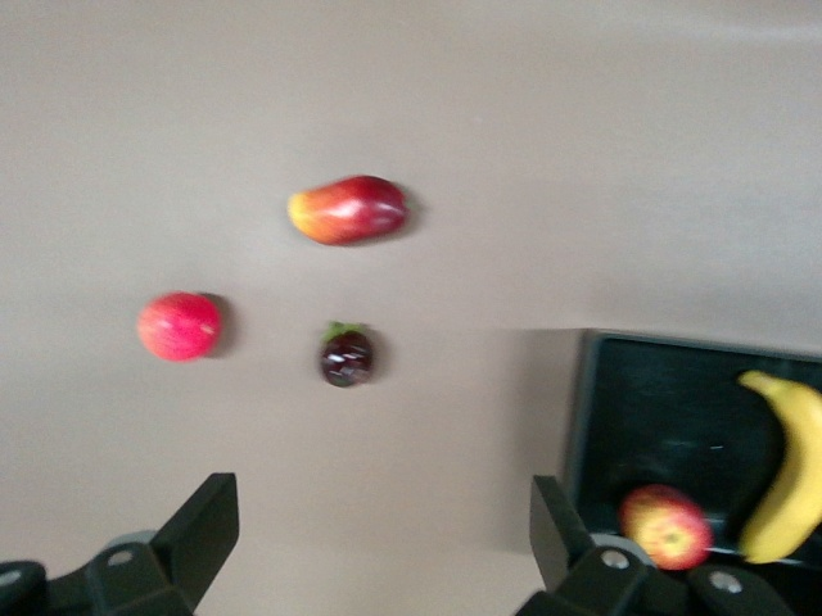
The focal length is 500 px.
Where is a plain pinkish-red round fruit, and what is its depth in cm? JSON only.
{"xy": [179, 327], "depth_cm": 51.3}
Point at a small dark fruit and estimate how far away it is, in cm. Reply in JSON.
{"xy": [348, 356], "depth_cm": 50.3}
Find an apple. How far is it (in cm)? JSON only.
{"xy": [667, 525], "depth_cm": 45.9}
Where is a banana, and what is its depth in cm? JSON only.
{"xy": [784, 476], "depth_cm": 48.1}
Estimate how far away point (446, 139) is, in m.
0.513
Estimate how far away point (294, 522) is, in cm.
59.1
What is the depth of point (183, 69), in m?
0.546
